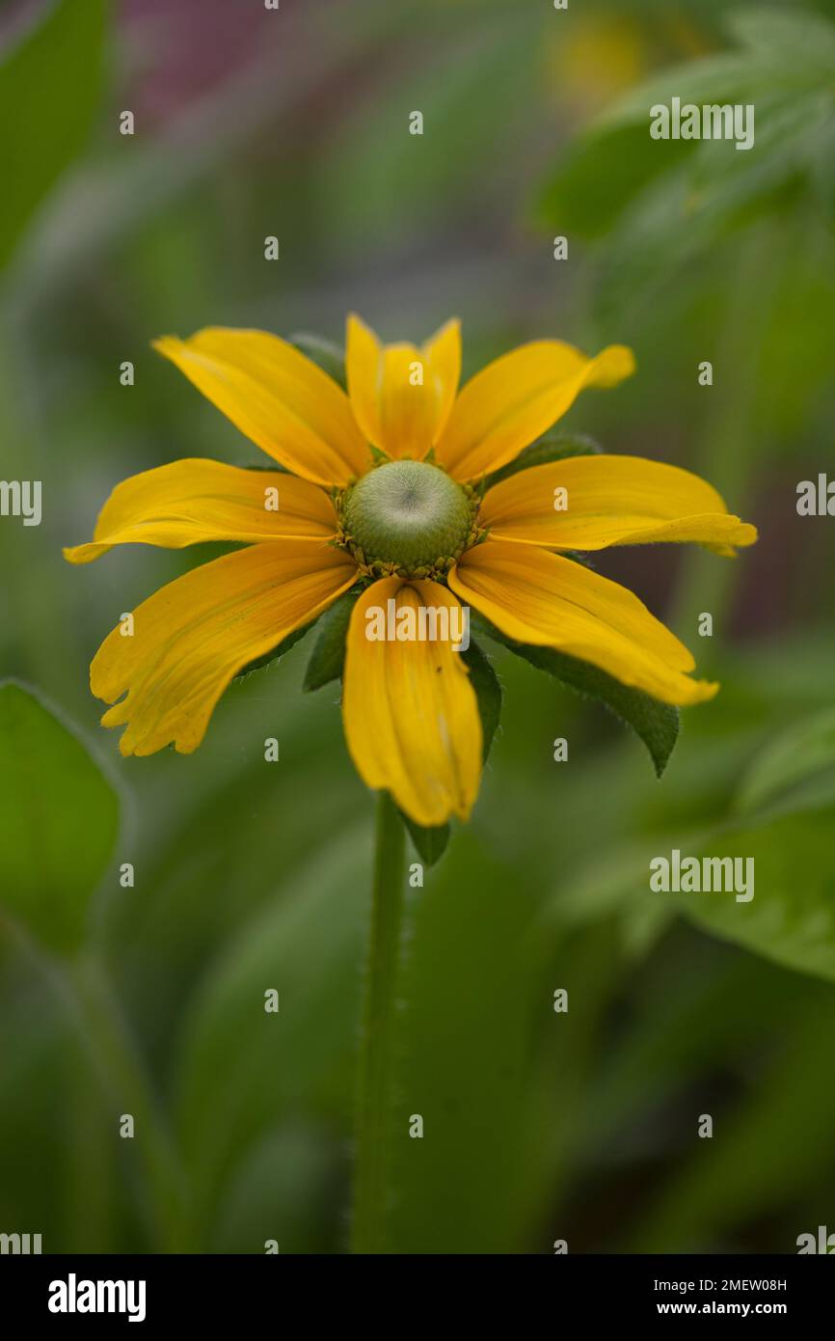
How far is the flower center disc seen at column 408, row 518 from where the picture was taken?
The depth is 25.5 cm.
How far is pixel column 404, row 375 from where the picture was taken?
The depth is 27.6 cm.
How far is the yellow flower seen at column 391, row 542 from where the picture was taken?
The depth is 25.4 cm.
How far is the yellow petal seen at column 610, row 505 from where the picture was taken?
The depth is 26.1 cm.
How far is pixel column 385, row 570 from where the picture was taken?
The depth is 25.7 cm.
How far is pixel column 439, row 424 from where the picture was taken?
The depth is 26.7 cm.
